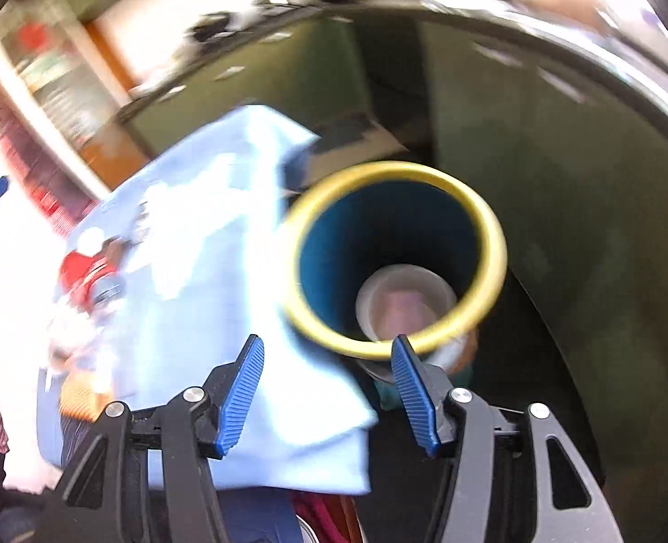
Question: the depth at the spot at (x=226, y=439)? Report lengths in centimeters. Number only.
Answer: 6.7

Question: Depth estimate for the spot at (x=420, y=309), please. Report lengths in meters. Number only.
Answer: 0.374

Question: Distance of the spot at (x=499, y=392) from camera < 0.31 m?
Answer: No

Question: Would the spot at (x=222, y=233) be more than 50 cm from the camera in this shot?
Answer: No

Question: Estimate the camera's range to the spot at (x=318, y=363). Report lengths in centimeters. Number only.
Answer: 23.9

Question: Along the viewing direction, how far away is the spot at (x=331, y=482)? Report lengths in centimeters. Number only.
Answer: 17.9

